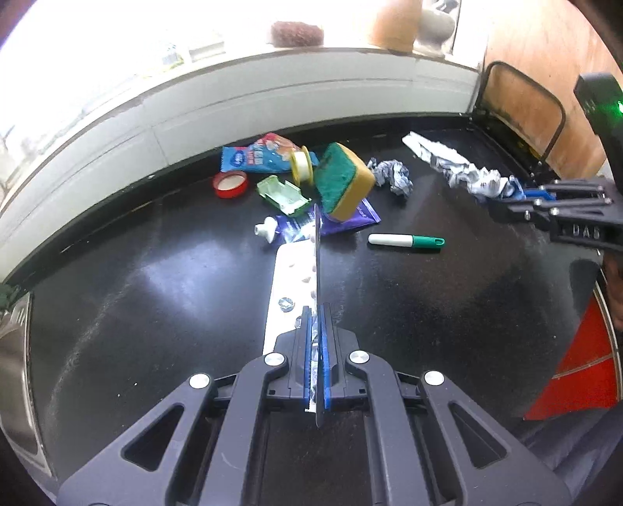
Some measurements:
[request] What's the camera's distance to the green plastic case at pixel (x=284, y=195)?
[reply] The estimated depth of the green plastic case at pixel (x=284, y=195) from the camera is 29.0 centimetres.
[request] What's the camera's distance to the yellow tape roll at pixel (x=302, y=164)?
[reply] The estimated depth of the yellow tape roll at pixel (x=302, y=164) from the camera is 28.4 centimetres.
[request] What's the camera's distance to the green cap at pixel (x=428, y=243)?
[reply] The estimated depth of the green cap at pixel (x=428, y=243) from the camera is 26.3 centimetres.
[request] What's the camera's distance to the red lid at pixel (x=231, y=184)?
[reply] The estimated depth of the red lid at pixel (x=231, y=184) from the camera is 31.2 centimetres.
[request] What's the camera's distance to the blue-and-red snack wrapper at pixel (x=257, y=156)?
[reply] The estimated depth of the blue-and-red snack wrapper at pixel (x=257, y=156) from the camera is 31.4 centimetres.
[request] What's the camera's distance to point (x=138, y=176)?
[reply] The estimated depth of point (x=138, y=176) from the camera is 29.0 centimetres.
